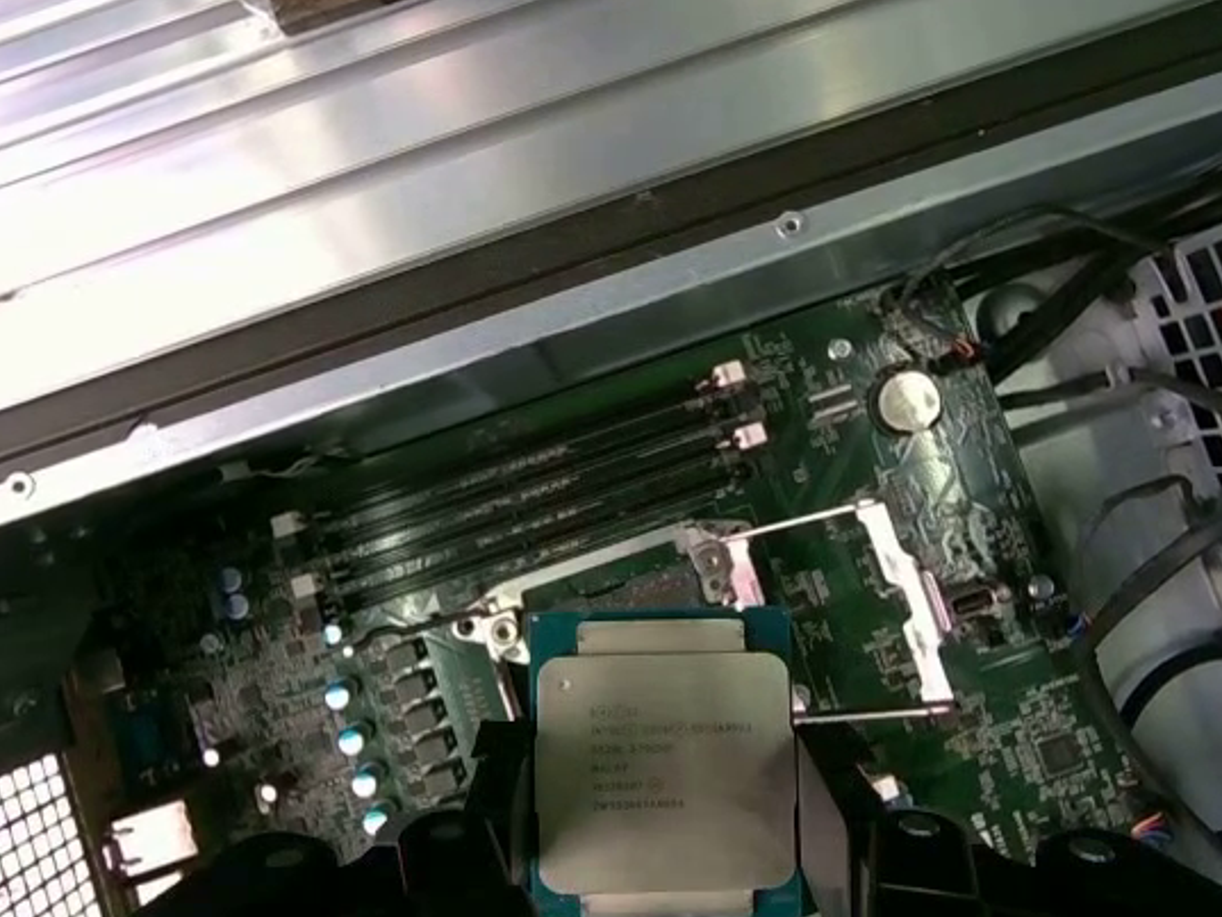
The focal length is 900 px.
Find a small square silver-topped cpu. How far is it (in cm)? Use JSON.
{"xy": [665, 752], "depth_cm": 14.6}
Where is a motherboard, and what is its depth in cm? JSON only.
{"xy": [317, 626], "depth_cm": 27.9}
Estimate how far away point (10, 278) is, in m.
0.324
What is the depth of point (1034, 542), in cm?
29.2
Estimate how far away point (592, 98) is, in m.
0.320
